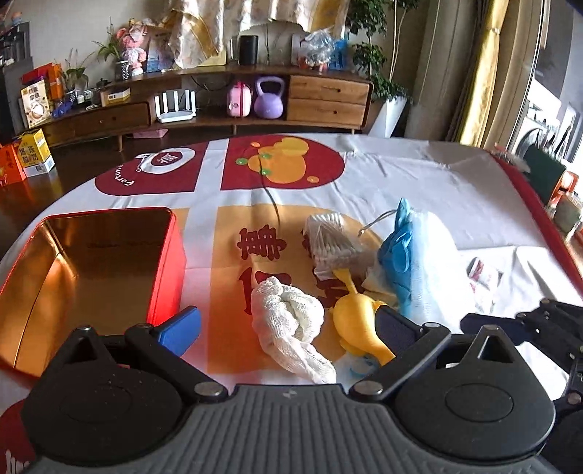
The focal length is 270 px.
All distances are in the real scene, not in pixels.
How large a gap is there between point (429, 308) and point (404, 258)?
0.052 m

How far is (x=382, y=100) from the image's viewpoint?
1.524 m

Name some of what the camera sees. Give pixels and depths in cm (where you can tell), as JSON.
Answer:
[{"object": "yellow rubber chicken", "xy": [359, 321], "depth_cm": 21.5}, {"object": "blue glove", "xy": [397, 255], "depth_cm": 23.8}, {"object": "wooden sideboard", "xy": [226, 98]}, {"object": "open red tin", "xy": [91, 270], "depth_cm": 25.7}, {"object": "white knitted cloth", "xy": [292, 321], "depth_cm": 19.9}, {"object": "purple kettlebell", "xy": [269, 98], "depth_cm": 148.3}]

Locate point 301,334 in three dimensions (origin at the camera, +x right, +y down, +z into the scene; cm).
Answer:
(0.9, 6.9, 19.9)

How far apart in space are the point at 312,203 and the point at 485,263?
0.271m

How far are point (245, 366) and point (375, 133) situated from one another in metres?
1.870

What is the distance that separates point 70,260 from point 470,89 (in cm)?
200.7

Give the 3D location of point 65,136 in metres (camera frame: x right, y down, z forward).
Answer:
(-1.544, -0.741, 1.305)

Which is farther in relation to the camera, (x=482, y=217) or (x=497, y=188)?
(x=497, y=188)

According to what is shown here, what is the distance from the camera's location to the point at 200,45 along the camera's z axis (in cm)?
133.2

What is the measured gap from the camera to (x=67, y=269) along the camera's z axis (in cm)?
25.3

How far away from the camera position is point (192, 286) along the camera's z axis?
26.4 cm

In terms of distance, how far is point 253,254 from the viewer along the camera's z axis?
29.5cm

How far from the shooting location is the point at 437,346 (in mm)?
78

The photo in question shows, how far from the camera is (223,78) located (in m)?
1.605

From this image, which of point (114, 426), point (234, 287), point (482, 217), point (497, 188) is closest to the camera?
point (114, 426)

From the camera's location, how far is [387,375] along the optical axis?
0.064 meters
